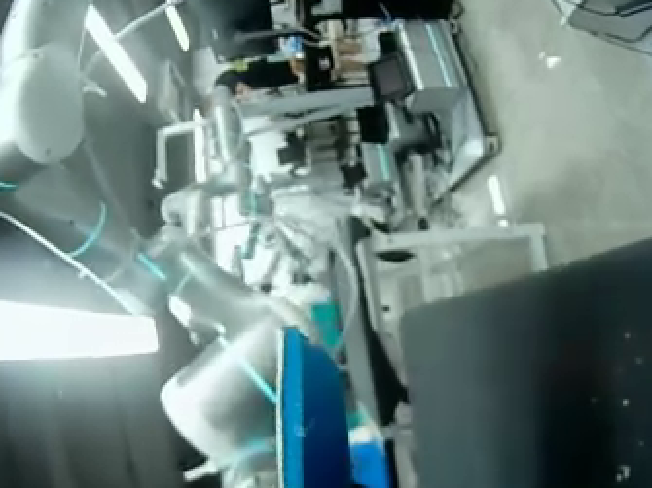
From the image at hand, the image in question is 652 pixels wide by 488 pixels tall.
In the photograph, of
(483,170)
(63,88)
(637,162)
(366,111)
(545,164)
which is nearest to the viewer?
(63,88)

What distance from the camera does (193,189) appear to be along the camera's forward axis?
4.738ft

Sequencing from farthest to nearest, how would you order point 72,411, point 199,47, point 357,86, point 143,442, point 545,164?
point 199,47
point 143,442
point 72,411
point 357,86
point 545,164

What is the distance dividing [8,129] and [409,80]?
169.0 cm

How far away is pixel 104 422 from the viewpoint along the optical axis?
318.6 centimetres

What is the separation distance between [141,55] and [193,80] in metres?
0.934

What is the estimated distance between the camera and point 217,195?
175.9 centimetres

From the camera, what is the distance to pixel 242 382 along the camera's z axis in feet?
1.168

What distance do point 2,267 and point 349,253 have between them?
246.5 centimetres

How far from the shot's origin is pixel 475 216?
201.2 centimetres

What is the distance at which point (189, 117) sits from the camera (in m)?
5.270

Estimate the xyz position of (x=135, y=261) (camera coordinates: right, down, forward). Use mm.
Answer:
(-282, 15, 570)

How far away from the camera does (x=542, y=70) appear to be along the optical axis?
1.205 m

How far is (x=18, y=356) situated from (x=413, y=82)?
2213mm

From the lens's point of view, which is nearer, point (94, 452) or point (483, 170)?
point (483, 170)

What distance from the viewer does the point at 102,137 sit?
3.843m

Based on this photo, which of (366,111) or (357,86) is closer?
(357,86)

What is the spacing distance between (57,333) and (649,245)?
236.8 cm

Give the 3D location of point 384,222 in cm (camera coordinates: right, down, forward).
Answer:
(50.7, -19.5, 360.2)

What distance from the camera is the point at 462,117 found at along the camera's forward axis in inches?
70.85

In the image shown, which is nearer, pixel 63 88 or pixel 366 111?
pixel 63 88

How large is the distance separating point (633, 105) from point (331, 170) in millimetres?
3234

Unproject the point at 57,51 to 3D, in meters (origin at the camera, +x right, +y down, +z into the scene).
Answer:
(-0.296, -0.243, 0.363)
